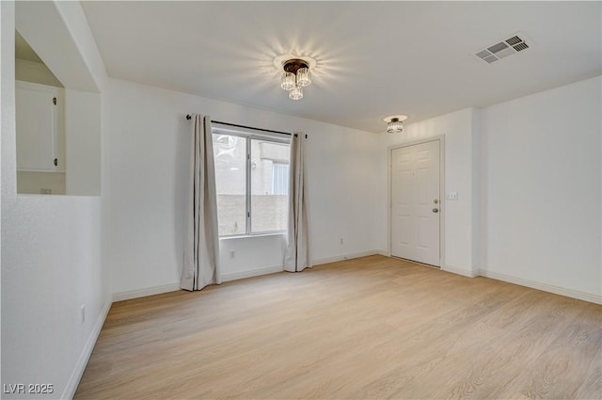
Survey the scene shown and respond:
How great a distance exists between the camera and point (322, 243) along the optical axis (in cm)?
461

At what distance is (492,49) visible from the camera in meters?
2.34

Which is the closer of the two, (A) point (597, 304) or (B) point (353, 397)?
(B) point (353, 397)

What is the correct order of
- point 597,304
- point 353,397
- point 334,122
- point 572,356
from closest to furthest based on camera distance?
point 353,397 → point 572,356 → point 597,304 → point 334,122

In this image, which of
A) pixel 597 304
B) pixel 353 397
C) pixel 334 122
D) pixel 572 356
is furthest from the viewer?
pixel 334 122

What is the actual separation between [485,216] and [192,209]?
164 inches

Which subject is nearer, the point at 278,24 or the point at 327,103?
the point at 278,24

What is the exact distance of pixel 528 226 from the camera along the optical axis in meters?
3.43

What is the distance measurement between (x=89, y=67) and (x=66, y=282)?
1.67 meters

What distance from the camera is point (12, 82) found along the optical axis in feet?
3.42

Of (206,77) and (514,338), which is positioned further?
(206,77)

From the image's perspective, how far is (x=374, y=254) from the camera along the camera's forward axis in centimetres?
531

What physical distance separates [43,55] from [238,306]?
8.75ft

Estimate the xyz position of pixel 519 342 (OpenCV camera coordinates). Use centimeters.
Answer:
(180, 117, 212)

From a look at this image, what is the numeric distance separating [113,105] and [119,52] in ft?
2.46

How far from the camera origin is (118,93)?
2.96 metres

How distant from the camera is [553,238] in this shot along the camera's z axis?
321 centimetres

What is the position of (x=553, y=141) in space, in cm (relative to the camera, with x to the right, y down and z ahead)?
(314, -72, 321)

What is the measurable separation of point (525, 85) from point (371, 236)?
330 centimetres

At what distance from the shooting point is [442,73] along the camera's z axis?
2803 millimetres

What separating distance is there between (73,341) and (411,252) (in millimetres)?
4677

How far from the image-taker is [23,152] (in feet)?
7.22

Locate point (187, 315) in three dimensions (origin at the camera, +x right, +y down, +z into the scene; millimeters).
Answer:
(-1143, 1167, 2607)
